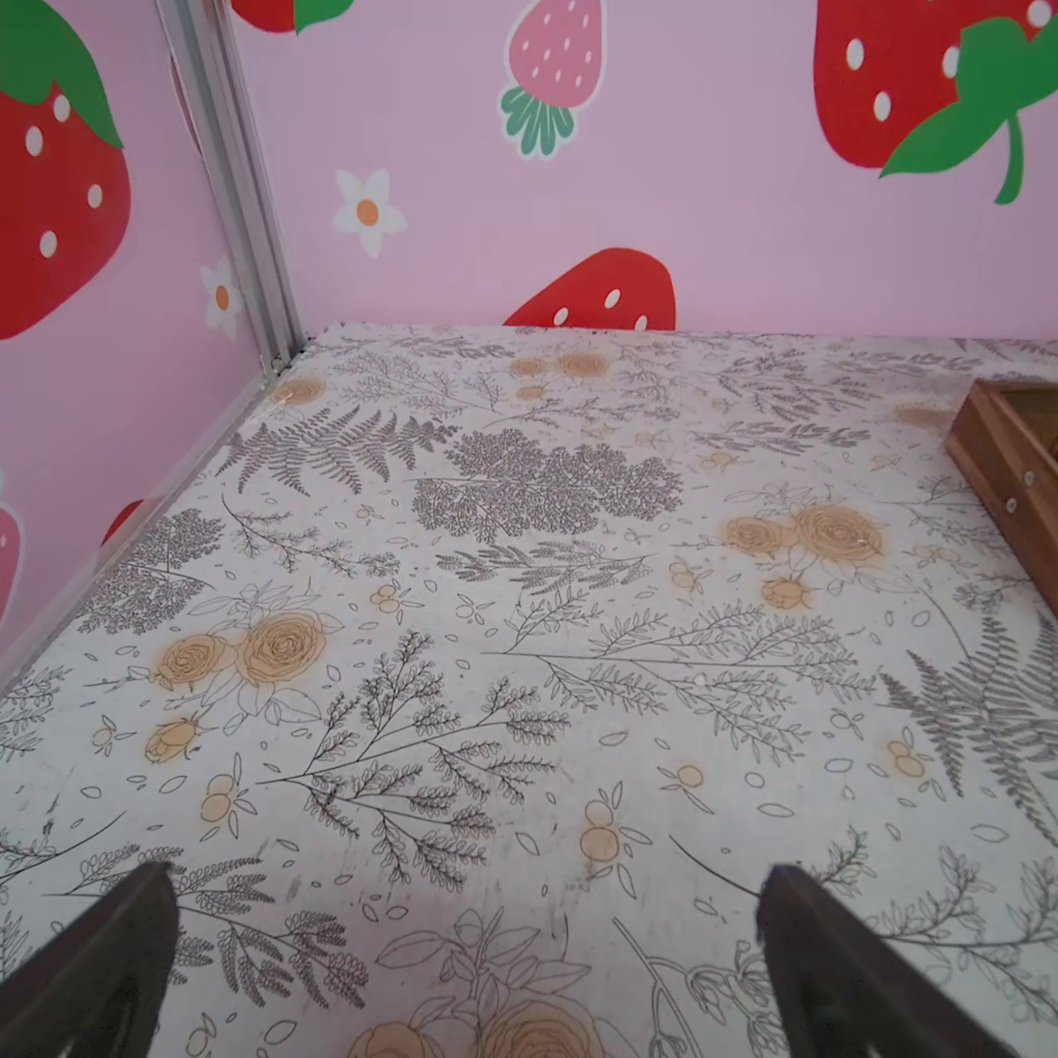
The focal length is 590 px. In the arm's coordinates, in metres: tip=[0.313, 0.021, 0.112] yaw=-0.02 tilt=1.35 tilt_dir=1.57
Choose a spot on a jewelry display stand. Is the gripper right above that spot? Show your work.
Jewelry display stand: pixel (1039, 522)
Going straight down, the gripper lands at: (509, 1052)
Gap right in the picture ≈ 0.237 m
Gap up in the picture ≈ 0.165 m
Picture right, in the arm's axes = (cos(yaw), sin(yaw)) = (cos(-0.02), sin(-0.02)) = (1.000, -0.020)
Picture up, in the arm's axes = (-sin(yaw), cos(yaw)) = (0.020, 1.000)
Move = gap right × picture right + gap up × picture up = 0.237 × (1.000, -0.020) + 0.165 × (0.020, 1.000) = (0.240, 0.160) m
Goal = tip + move = (0.313, 0.021) + (0.240, 0.160) = (0.553, 0.181) m
Length of the move = √(0.240² + 0.160²) = 0.288 m
Lined up (within 0.02 m)? 0.288 ≥ 0.02, so no
